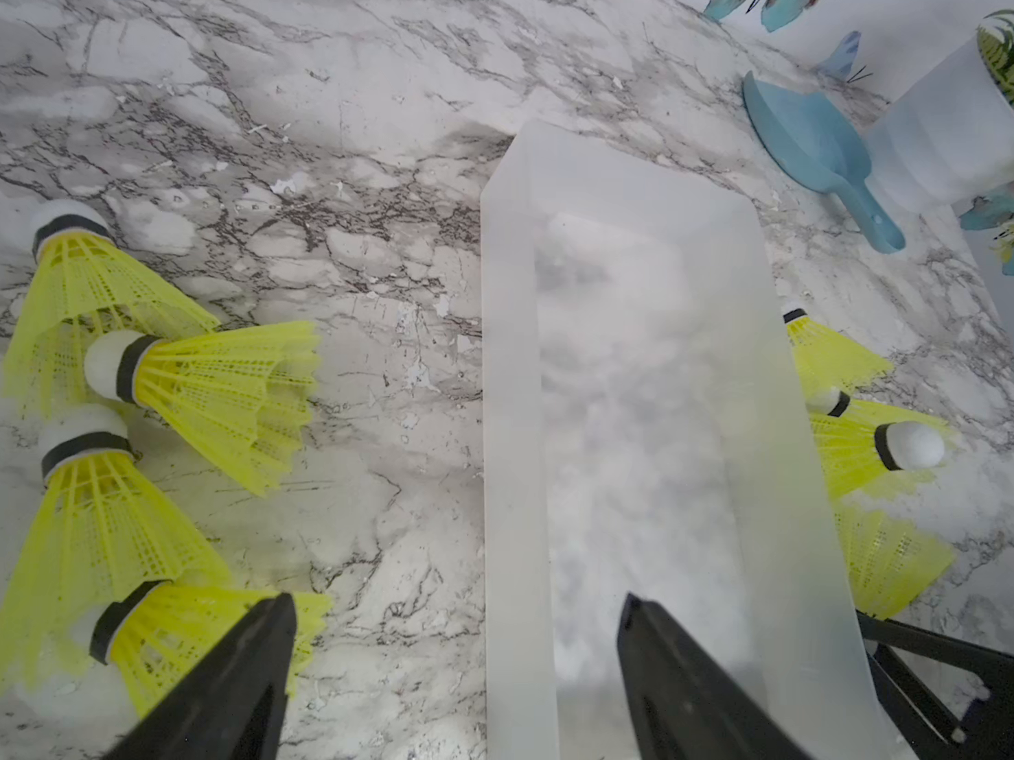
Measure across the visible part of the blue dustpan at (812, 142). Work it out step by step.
Physical size ~ 21.3 cm
Endpoints: (750, 72), (904, 244)
Size in the image = sqrt((904 - 750)**2 + (244 - 72)**2) = 231 px
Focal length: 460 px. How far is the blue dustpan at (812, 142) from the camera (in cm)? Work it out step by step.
Distance from the camera = focal length * physical size / size in the image = 460 * 21.3 / 231 = 42.4 cm
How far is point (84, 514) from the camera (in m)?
0.143
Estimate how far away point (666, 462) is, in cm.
27.5
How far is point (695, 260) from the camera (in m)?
0.336
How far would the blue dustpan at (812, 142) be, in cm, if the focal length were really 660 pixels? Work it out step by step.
Distance from the camera = focal length * physical size / size in the image = 660 * 21.3 / 231 = 60.9 cm
